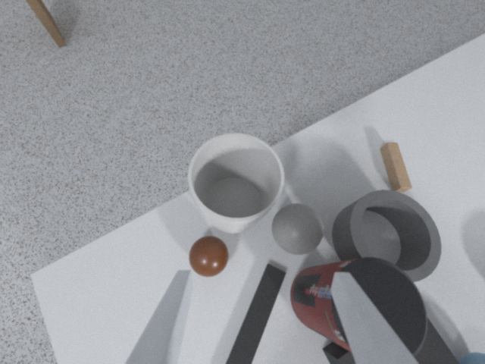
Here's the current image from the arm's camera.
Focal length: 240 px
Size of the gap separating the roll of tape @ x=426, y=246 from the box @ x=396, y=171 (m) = 0.03
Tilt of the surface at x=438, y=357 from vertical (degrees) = 90
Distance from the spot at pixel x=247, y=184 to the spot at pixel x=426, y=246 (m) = 0.21
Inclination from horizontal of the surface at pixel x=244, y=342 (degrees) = 0
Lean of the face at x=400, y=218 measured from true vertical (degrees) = 0
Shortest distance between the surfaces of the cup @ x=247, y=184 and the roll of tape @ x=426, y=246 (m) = 0.09
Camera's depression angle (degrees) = 67
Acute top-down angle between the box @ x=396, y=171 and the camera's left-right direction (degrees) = 87
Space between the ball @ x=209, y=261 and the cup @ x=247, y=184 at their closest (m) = 0.01
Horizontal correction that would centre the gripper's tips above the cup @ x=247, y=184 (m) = 0.09
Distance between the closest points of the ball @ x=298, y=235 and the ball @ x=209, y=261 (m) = 0.05
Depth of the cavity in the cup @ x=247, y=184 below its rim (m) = 0.09
